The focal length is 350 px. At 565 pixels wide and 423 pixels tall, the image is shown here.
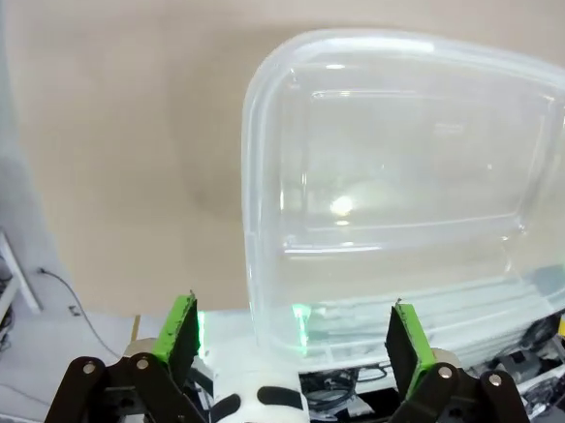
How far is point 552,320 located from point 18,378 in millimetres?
2949

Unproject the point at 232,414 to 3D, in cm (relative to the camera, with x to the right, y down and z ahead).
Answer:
(-5.4, 22.0, 33.4)

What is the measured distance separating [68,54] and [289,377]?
39.1 cm

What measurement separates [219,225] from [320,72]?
141 mm

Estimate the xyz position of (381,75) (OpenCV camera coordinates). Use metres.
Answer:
(0.070, -0.096, 0.231)

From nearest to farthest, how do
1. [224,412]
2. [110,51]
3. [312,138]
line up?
[110,51] < [312,138] < [224,412]

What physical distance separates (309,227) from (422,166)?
4.23 inches

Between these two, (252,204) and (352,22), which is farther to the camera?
(252,204)

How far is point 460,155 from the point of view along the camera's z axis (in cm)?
27.4

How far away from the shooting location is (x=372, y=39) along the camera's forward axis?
21.6cm

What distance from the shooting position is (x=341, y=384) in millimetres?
642

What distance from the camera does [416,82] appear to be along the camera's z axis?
0.236 meters

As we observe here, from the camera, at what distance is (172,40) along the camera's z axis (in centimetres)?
20.0

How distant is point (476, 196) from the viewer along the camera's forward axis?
0.300 m

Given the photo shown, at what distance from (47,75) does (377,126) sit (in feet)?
0.799

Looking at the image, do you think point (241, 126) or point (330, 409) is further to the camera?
point (330, 409)

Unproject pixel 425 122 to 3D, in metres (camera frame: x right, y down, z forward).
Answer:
(0.112, -0.070, 0.254)

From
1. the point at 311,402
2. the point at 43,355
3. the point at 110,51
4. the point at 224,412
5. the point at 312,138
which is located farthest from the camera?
the point at 43,355

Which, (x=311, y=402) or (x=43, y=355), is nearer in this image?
(x=311, y=402)

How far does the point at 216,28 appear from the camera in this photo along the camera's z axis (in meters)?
0.200

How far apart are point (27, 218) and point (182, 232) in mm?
1339

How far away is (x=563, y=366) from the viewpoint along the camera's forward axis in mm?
759

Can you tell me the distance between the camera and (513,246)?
0.346 metres
